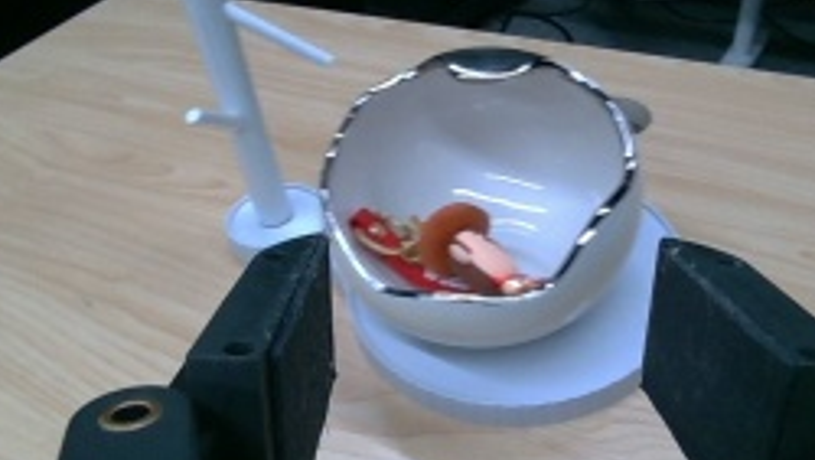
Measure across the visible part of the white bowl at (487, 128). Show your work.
Actual size ~ 12.5 cm
Edge pixels: (455, 55), (512, 342)
Size in pixels = sqrt((512 - 455)**2 + (342 - 55)**2) = 293 px
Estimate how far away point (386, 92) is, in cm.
32.2
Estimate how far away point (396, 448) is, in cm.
30.6
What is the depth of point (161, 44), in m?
0.625
